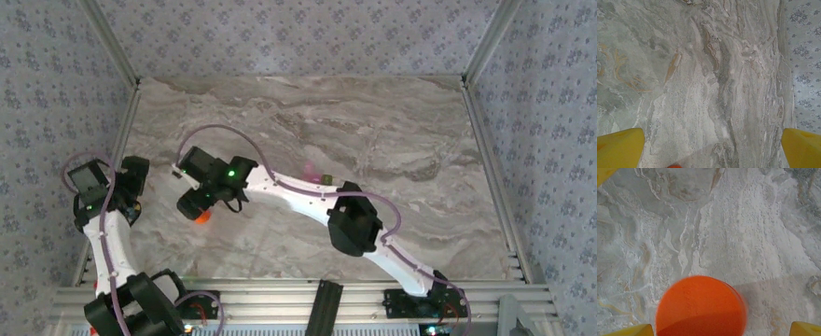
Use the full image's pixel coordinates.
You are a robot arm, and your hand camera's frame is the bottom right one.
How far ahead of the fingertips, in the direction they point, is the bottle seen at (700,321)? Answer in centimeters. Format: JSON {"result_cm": 0.9}
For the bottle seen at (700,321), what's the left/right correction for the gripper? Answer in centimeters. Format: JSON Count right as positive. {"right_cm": -1.3}
